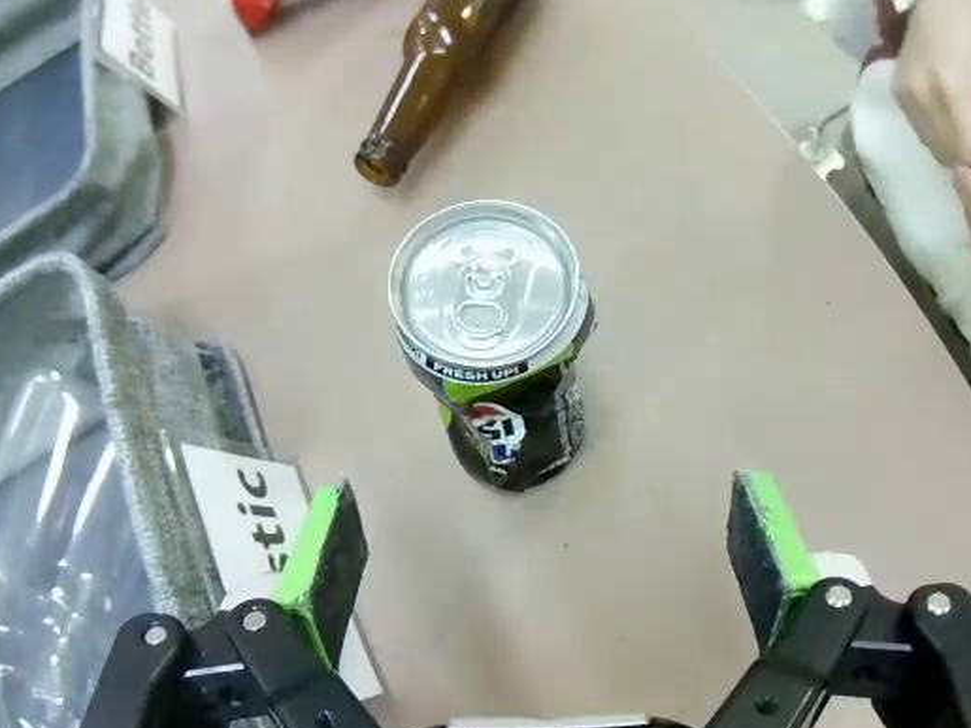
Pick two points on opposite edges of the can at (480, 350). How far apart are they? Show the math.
True size ≈ 5.3 cm
Opposite edges: (416, 374), (595, 309)
Size in the image = √((595 − 416)² + (374 − 309)²) = 190 px
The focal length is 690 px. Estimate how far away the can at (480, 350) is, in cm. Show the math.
Distance = focal length × true size / size in the image = 690 × 5.3 / 190 = 19.2 cm
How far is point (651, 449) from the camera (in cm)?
29.3
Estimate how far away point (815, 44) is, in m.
1.64
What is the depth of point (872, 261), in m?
0.33
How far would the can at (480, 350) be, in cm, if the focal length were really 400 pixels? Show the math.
Distance = focal length × true size / size in the image = 400 × 5.3 / 190 = 11.2 cm
